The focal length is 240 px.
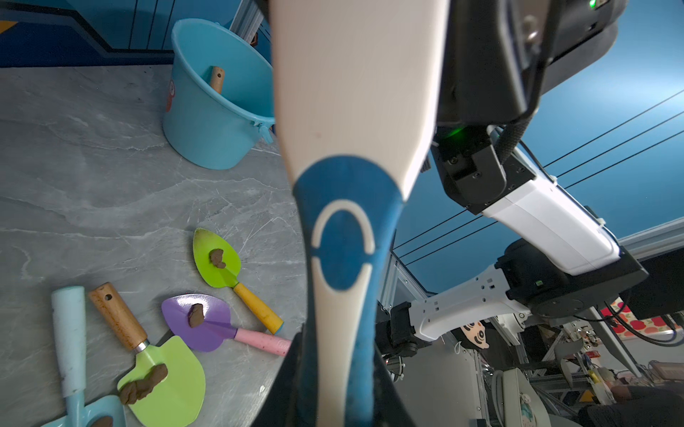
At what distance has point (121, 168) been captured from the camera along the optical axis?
1.268 feet

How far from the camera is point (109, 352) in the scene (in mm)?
286

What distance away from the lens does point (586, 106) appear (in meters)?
0.49

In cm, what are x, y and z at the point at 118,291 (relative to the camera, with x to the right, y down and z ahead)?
(-28.4, 10.1, 31.5)

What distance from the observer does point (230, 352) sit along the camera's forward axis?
1.213 feet

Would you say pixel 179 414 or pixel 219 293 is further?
pixel 219 293

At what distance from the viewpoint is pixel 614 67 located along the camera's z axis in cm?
45.5

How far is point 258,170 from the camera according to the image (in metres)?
0.59

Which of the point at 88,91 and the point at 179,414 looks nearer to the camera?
the point at 179,414

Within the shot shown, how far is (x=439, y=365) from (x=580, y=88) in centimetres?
73.9

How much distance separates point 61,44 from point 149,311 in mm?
435

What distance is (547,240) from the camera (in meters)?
0.25

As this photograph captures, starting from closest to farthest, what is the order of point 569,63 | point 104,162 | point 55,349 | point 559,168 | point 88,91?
point 569,63, point 55,349, point 104,162, point 88,91, point 559,168

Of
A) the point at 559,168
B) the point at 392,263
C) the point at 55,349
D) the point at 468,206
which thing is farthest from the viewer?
the point at 392,263

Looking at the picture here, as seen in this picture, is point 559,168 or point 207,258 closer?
point 207,258

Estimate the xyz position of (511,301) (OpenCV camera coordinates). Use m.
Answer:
(0.260, 0.127, 0.352)

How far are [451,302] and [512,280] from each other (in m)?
0.11

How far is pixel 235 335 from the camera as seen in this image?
0.37m

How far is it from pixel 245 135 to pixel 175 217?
179 mm

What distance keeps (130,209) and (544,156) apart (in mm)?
834

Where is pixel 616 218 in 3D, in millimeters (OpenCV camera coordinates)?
(662, 19, 561)

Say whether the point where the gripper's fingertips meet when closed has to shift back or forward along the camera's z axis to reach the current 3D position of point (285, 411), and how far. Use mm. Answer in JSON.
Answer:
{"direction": "back", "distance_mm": 34}

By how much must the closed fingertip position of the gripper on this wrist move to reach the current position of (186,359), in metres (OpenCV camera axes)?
(-0.200, 0.139, 0.228)

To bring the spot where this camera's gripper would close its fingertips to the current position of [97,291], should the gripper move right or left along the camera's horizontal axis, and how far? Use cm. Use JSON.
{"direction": "left", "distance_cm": 27.3}

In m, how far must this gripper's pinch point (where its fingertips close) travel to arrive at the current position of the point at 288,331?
0.40

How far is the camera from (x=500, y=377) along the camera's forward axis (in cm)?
123.5

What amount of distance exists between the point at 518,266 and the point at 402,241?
0.46 m
